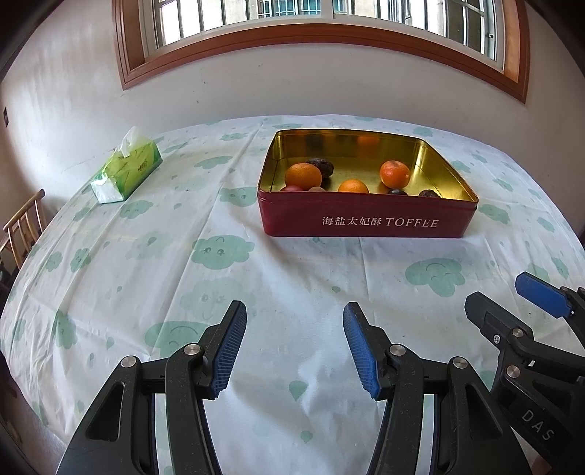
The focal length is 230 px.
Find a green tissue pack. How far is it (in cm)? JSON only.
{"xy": [137, 157], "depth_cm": 31.6}
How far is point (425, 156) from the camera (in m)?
0.29
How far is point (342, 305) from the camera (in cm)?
16.8
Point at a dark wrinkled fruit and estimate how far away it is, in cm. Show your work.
Position in the image: (325, 167)
Opposite edges: (313, 157), (331, 175)
Size in pixels = √((331 − 313)² + (175 − 157)²) = 25 px
Actual size ≈ 3.2 cm
Depth = focal length × actual size ÷ size in pixels = 230 × 3.2 ÷ 25 = 29.4 cm
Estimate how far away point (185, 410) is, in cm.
4.6
